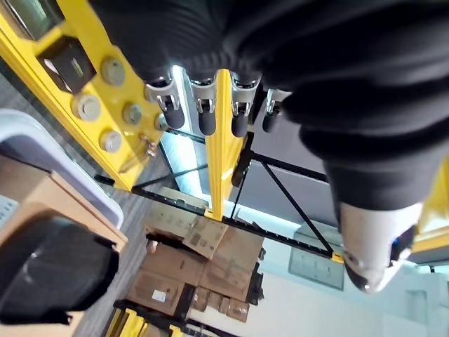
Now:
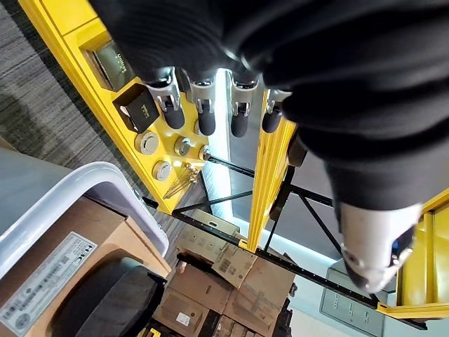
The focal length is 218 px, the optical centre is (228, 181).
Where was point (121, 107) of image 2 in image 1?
[47, 62]
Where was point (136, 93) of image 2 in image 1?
[63, 45]
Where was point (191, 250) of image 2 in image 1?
[160, 229]
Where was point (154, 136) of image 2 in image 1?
[94, 100]
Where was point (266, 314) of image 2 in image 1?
[239, 279]
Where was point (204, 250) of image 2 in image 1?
[174, 226]
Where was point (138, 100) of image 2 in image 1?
[67, 53]
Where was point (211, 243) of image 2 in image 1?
[180, 220]
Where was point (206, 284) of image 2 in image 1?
[179, 260]
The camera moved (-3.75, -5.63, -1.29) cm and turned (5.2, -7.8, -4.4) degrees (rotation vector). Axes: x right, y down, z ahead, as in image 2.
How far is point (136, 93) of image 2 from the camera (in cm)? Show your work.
Match in image 1: (63, 45)
Lens distortion: small
With the camera's turn undone = (63, 45) rotated by (-5.2, 7.8, 4.4) degrees = (121, 71)
Disparity in y = 71 - 93 = -22 px
Pixels from centre = 71 - 181 = -110 px
Depth = (focal length * move down - pixels from centre * move ahead) / disparity = (218 * (-5.63) - (-110) * (-1.29)) / (-22) = (-1227.34 - 141.9) / (-22) = -1369.24 / (-22) = 62.2 cm
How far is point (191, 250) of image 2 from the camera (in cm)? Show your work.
Match in image 1: (160, 229)
Lens distortion: small
With the camera's turn undone = (160, 229) rotated by (-5.2, 7.8, 4.4) degrees = (186, 244)
Disparity in y = 244 - 250 = -6 px, too small to triangulate
Estimated depth: about 164.1 cm
